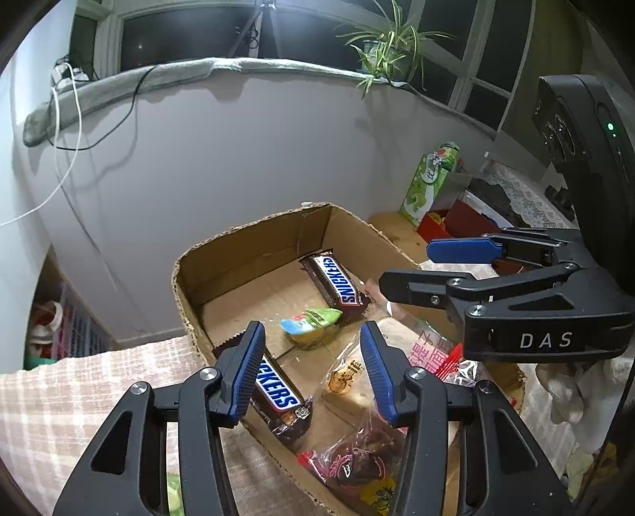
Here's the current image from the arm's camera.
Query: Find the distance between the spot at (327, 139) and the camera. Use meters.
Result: 0.512 meters
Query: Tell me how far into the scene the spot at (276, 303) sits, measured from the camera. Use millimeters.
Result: 208 millimeters
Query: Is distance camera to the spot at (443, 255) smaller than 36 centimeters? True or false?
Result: True
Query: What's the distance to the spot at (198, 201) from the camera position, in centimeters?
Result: 47.8 centimeters
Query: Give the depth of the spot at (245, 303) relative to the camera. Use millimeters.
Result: 202 millimeters
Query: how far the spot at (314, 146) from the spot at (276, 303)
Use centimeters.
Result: 43.0 centimeters
